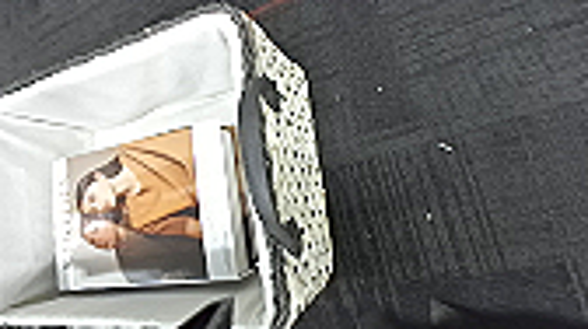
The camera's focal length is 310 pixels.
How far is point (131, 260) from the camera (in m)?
0.358
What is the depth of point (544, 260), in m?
0.309
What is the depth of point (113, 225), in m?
0.371
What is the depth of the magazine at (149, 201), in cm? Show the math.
Physical span ≈ 16.6 cm
Edge pixels: (145, 138), (155, 281)
Span in the image = √((155 − 145)² + (281 − 138)²) = 143 px
Distance = focal length × physical span / span in the image = 310 × 16.6 / 143 = 36.0 cm
